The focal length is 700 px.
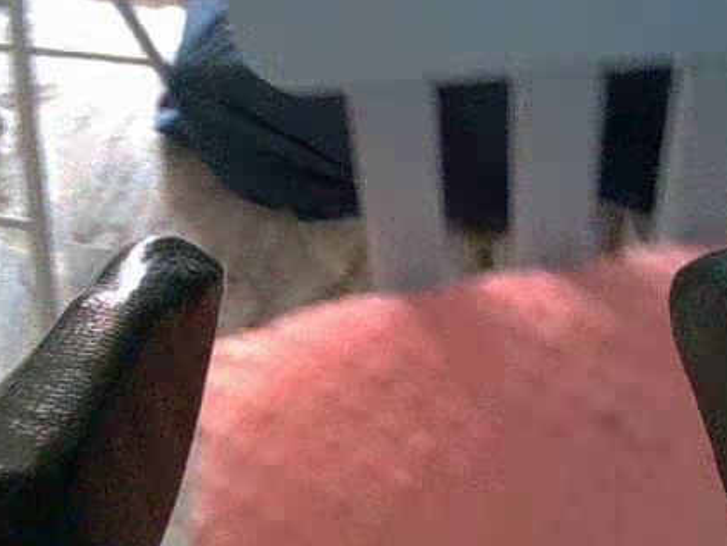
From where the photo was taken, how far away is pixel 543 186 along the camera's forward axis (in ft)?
1.27

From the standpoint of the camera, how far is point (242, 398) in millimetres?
348

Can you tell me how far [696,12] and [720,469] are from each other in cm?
30.3

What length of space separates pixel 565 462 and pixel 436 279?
0.495 feet

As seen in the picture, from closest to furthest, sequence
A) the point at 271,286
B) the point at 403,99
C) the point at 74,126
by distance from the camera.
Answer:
the point at 403,99 → the point at 271,286 → the point at 74,126

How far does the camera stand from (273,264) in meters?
0.87

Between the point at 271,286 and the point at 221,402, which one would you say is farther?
the point at 271,286

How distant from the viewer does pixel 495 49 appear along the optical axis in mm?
339

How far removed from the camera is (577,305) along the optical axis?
346 mm

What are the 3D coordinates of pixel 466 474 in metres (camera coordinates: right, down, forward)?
(0.044, 0.086, 0.299)

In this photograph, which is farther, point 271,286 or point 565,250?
point 271,286

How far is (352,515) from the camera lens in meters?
0.30

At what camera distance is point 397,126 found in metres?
0.37

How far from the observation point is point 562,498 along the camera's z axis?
29.3 cm

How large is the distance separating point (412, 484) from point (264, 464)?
68 mm

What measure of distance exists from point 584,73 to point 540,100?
0.03 m

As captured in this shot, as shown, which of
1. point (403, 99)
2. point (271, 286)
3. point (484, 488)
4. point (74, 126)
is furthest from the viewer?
point (74, 126)

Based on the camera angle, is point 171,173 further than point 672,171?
Yes

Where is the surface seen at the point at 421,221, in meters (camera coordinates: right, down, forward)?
(0.034, -0.030, 0.403)

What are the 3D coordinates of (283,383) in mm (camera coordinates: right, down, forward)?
(-38, 53, 343)

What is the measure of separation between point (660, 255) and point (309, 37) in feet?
0.72

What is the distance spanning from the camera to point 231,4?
0.33 m

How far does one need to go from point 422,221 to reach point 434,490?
0.16m
